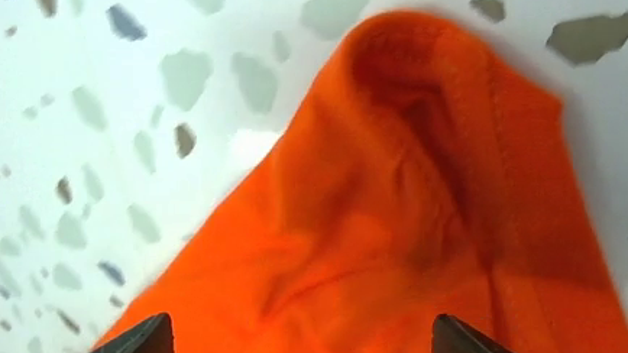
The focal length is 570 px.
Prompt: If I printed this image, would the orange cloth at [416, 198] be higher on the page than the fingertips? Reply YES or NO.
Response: YES.

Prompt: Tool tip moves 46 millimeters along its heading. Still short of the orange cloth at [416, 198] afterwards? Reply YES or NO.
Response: NO.

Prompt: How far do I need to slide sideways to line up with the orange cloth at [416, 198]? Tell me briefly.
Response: 32 millimeters right, more or less.

